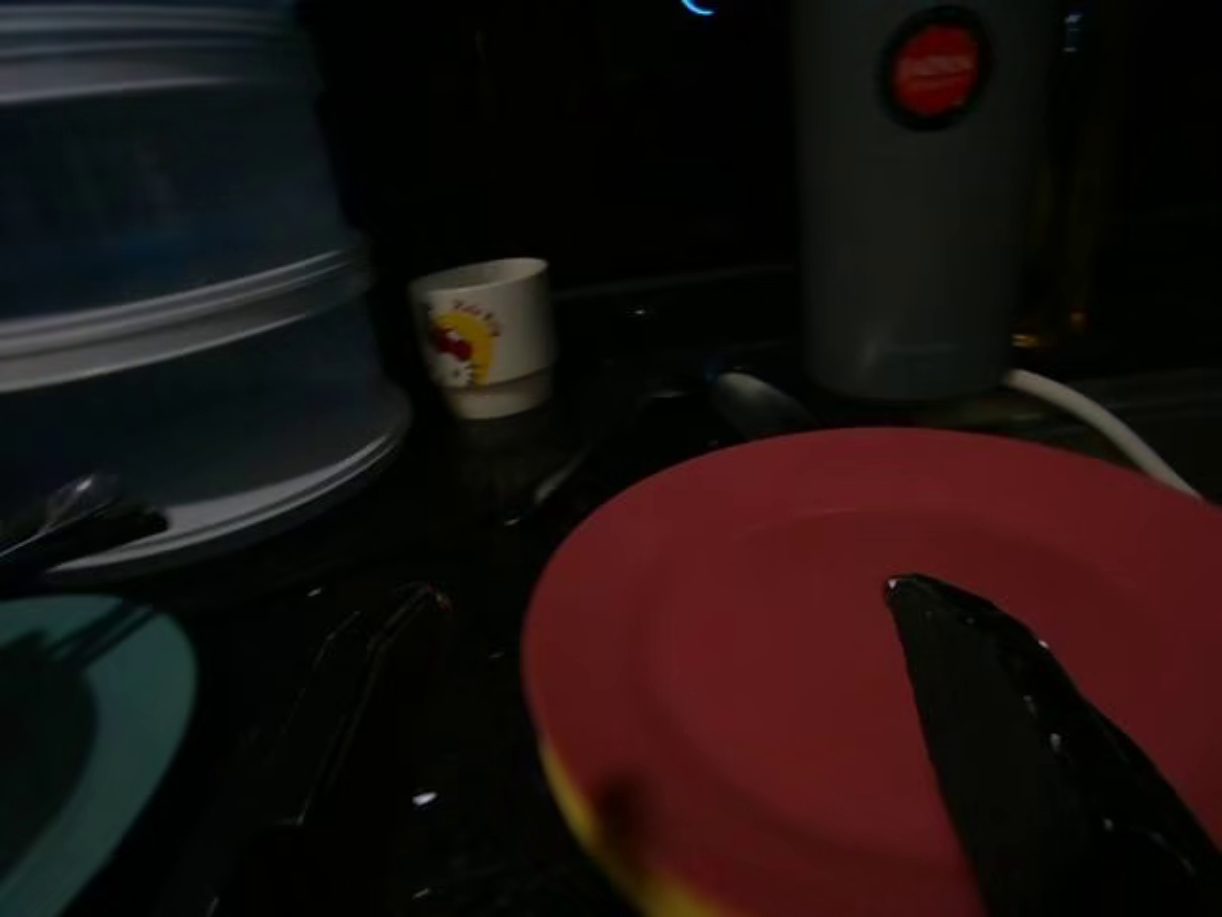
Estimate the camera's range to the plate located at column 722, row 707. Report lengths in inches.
8.9 in
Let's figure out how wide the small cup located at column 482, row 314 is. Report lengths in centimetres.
7.8 cm
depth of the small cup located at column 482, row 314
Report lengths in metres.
0.449 m
